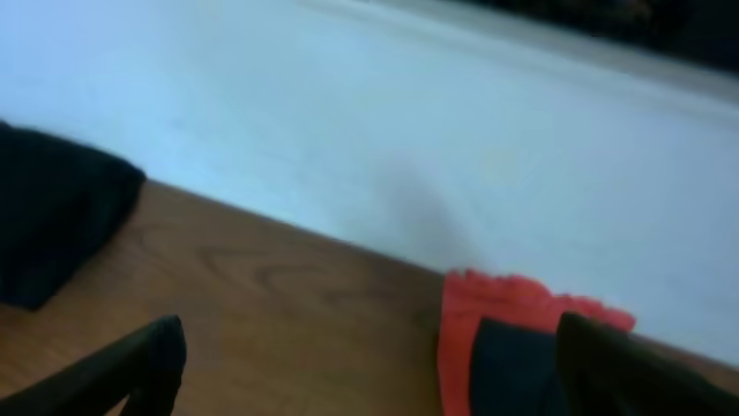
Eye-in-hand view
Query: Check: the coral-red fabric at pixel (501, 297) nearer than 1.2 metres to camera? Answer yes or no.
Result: Yes.
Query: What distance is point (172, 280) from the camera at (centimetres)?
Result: About 52.9 centimetres.
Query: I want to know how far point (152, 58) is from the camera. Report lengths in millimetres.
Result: About 475 millimetres.
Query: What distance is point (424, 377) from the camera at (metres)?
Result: About 0.499 metres.
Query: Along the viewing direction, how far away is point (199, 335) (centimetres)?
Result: About 48.4 centimetres.
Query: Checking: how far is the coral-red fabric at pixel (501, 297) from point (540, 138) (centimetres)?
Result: About 26.1 centimetres.
